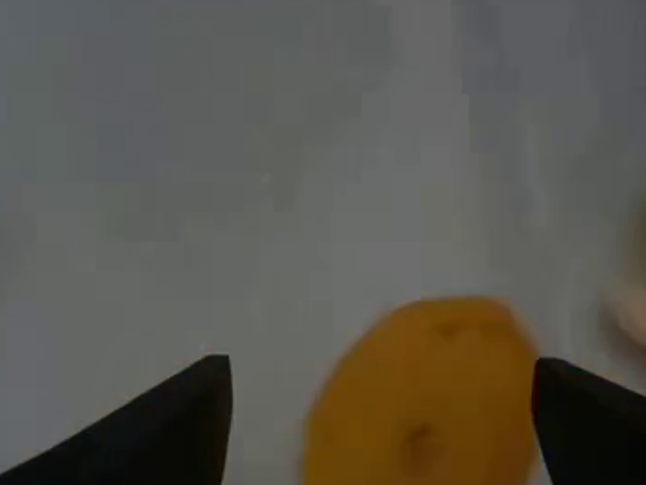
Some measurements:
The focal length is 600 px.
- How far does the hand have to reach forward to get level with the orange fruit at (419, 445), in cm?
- 1.8 cm.
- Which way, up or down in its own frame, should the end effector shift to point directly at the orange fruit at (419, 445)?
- Down.
